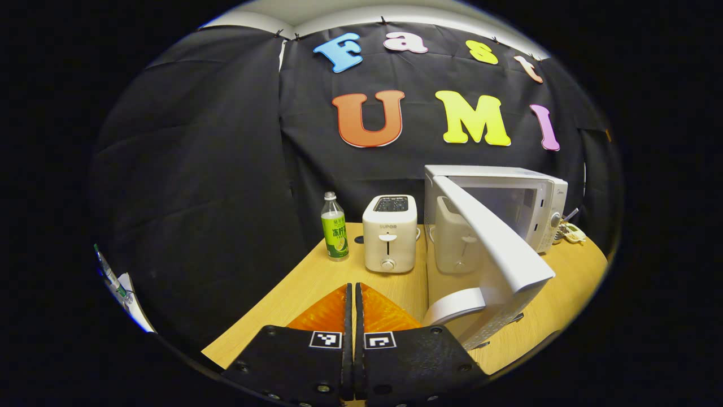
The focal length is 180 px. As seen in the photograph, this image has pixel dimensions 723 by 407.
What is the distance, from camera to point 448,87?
1.851 feet

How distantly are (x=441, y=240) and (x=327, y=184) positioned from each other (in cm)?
60.0

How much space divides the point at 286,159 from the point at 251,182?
200mm

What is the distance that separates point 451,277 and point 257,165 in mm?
711

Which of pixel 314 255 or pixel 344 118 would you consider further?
pixel 344 118

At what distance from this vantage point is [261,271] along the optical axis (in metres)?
0.64

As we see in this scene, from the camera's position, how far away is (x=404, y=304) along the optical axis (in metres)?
0.29

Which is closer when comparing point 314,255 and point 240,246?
point 314,255

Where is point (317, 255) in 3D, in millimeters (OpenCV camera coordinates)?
(-121, 158, 481)

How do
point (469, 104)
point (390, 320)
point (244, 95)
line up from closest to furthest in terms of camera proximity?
point (390, 320) → point (244, 95) → point (469, 104)

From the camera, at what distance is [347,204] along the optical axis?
29.56 inches

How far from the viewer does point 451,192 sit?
8.17 inches

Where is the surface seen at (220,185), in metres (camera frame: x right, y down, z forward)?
(-0.491, -0.081, 0.486)

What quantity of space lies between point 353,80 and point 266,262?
0.97 metres

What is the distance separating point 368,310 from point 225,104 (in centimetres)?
78.5

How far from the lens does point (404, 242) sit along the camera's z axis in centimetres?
35.3

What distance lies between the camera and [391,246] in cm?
35.7

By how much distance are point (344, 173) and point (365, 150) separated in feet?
0.45

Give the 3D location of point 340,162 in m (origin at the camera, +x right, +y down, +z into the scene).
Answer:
(-0.081, -0.201, 0.708)

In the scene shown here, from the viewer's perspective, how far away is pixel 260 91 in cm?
52.2

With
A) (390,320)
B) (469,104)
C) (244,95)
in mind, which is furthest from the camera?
(469,104)

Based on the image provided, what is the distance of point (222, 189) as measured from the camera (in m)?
0.50

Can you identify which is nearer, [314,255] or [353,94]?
[314,255]
